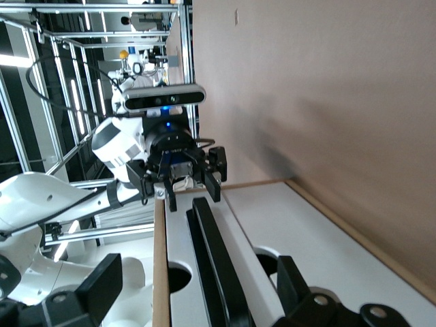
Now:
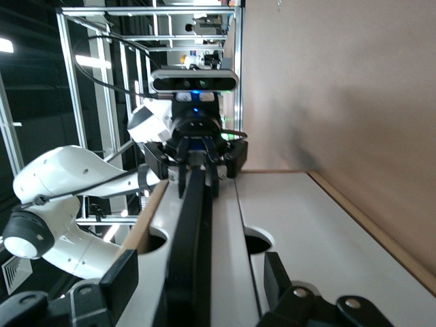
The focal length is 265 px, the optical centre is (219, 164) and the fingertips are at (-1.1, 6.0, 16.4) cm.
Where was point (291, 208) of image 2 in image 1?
[286, 221]
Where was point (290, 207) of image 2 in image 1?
[285, 220]
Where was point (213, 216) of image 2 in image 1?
[222, 238]
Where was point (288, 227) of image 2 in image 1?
[290, 241]
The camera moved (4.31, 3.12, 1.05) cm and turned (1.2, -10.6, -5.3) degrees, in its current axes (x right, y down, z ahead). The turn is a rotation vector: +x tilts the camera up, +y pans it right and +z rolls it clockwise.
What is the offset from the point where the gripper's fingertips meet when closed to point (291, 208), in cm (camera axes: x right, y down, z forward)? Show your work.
Match in image 1: (286, 221)
Lens distortion: small
With the camera's turn undone = (286, 221) rotated by (-1.2, 10.6, 5.3) degrees = (335, 240)
Parallax in x = 335 - 291 = 44 px
Pixels from centre = 335 - 219 = 116 px
Depth = (focal length * move right - pixels from centre * move ahead) / parallax = (265 * 4.31 - 116 * 1.05) / 44 = (1142.15 - 121.8) / 44 = 1020.35 / 44 = 23.2 cm
Right of the camera = (x - centre x) * depth / focal length = (291 - 219) * 23.2 / 265 = 6.3 cm
Down from the camera = (y - centre y) * depth / focal length = (208 - 164) * 23.2 / 265 = 3.9 cm
From the fingertips = (right, down, depth) - fingertips = (6.3, 3.9, 23.2) - (-1.1, 6.0, 16.4) = (7.4, -2.1, 6.8) cm
If I closed now, would that point be between the fingertips? no
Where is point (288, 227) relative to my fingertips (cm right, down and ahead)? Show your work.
Match in image 1: (290, 241)
Lens distortion: small
With the camera's turn undone = (290, 241) rotated by (-1.2, 10.6, 5.3) degrees = (338, 262)
Parallax in x = 338 - 288 = 50 px
Pixels from centre = 338 - 219 = 119 px
Depth = (focal length * move right - pixels from centre * move ahead) / parallax = (265 * 4.31 - 119 * 1.05) / 50 = (1142.15 - 124.95) / 50 = 1017.2 / 50 = 20.3 cm
Right of the camera = (x - centre x) * depth / focal length = (288 - 219) * 20.3 / 265 = 5.3 cm
Down from the camera = (y - centre y) * depth / focal length = (227 - 164) * 20.3 / 265 = 4.8 cm
From the fingertips = (right, down, depth) - fingertips = (5.3, 4.8, 20.3) - (-1.1, 6.0, 16.4) = (6.4, -1.2, 3.9) cm
If I closed now, would that point be between the fingertips? no
